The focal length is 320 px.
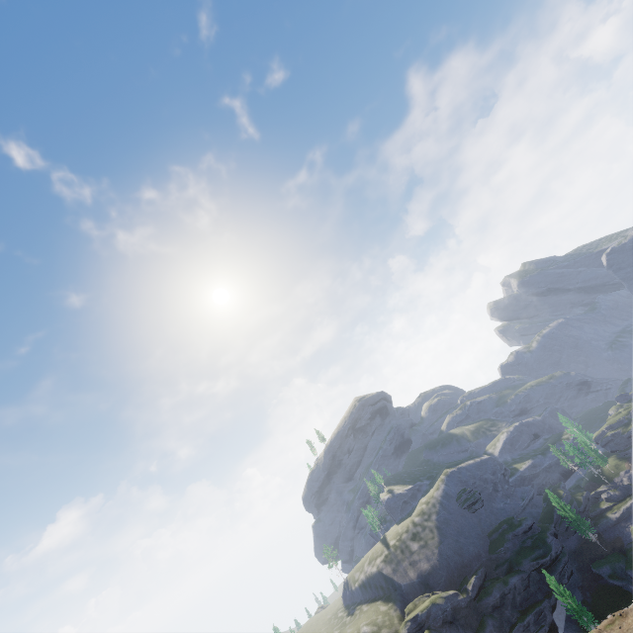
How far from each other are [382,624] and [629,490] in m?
69.9

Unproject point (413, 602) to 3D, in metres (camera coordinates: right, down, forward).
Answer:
(22.80, 67.00, 74.06)

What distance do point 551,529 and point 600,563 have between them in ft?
32.0

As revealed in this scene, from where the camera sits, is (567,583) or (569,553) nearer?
(567,583)

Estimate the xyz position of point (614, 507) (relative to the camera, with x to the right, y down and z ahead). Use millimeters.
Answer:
(74963, 48110, 79562)

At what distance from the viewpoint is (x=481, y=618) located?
69.6m

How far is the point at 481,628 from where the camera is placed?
67.5m

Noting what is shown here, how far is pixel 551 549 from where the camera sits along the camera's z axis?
73688 millimetres

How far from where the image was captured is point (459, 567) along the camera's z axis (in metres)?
79.4

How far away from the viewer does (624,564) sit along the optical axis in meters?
69.1

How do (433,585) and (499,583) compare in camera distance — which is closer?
(499,583)

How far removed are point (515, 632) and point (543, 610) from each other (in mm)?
8026

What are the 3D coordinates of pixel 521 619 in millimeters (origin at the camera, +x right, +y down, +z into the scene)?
(43202, 63814, 66625)

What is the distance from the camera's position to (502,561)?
257 ft

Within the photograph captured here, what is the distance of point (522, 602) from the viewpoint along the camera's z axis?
69875 millimetres

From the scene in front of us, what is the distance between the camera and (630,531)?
2904 inches

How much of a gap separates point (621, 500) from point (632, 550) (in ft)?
43.6

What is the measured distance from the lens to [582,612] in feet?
198

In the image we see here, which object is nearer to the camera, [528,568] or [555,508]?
[528,568]

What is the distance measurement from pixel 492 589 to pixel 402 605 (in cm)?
2198

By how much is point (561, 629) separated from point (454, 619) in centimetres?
2194
